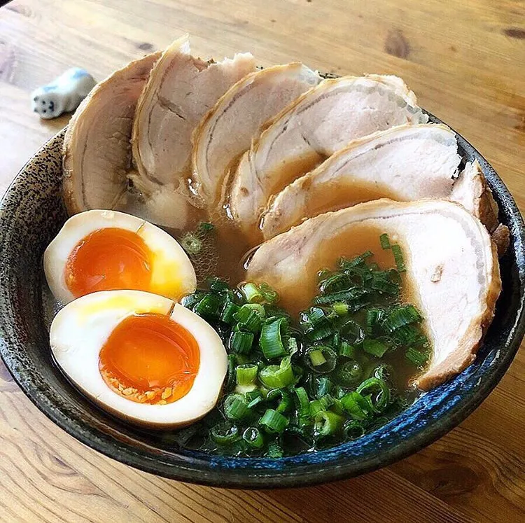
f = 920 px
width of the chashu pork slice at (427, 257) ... 3.0 inches
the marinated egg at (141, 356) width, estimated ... 1.5 inches
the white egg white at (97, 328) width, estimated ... 1.5 inches
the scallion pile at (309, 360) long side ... 3.3 inches
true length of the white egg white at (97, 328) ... 2.2 inches
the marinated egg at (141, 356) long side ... 2.2 inches
